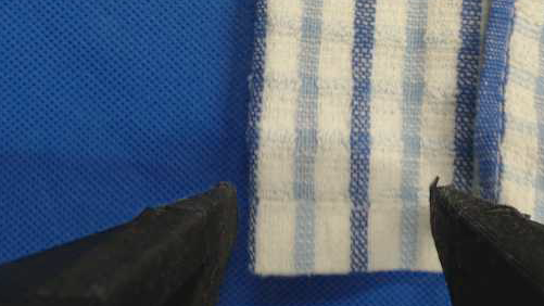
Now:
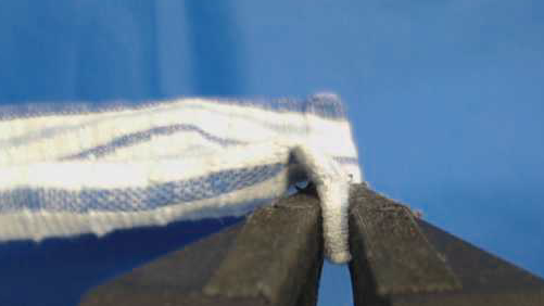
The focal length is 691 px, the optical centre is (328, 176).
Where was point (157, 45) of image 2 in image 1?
out of view
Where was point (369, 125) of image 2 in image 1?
out of view
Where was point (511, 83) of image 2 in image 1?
out of view
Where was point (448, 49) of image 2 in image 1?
out of view
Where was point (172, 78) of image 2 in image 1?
out of view
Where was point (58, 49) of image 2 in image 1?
out of view
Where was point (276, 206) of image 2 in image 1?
on the gripper
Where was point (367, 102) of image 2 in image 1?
out of view
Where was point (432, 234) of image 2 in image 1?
on the gripper
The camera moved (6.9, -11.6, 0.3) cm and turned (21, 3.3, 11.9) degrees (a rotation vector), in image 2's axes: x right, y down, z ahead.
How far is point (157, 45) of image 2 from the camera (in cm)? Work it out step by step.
In image 1: out of view, so can't triangulate
Estimated depth ~ 22.6 cm
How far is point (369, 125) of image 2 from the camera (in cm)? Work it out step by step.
In image 1: out of view, so can't triangulate
Estimated depth ~ 22.4 cm
